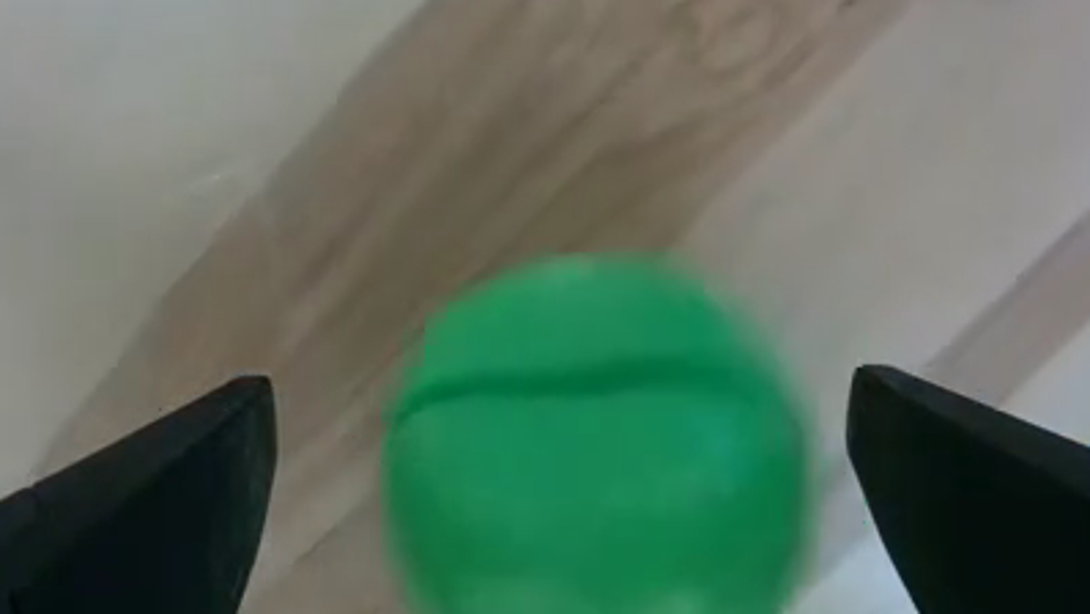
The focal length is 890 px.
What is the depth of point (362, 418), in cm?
12.4
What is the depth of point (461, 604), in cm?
8.5
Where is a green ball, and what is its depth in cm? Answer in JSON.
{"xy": [598, 439], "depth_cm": 8.4}
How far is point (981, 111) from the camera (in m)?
0.12
